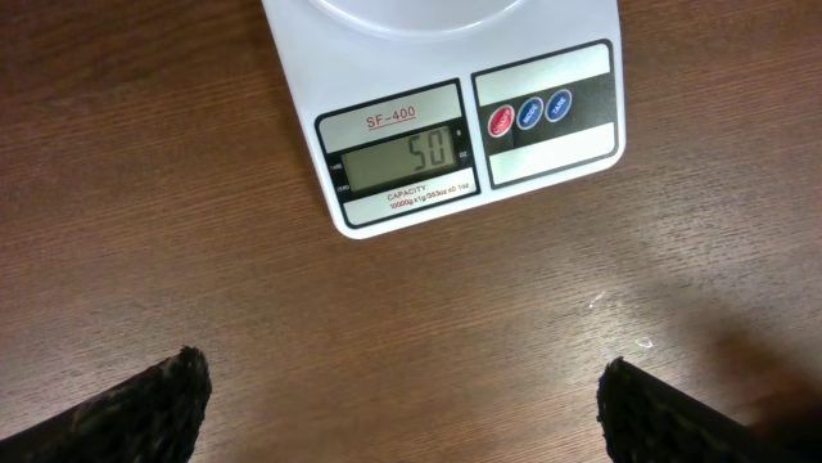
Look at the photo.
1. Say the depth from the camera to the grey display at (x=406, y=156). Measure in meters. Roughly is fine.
0.20
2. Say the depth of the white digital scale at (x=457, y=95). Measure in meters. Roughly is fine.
0.19
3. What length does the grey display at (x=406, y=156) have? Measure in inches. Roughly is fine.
2
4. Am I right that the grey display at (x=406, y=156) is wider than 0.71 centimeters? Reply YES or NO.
YES.
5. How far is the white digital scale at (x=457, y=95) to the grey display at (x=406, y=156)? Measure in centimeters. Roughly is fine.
4
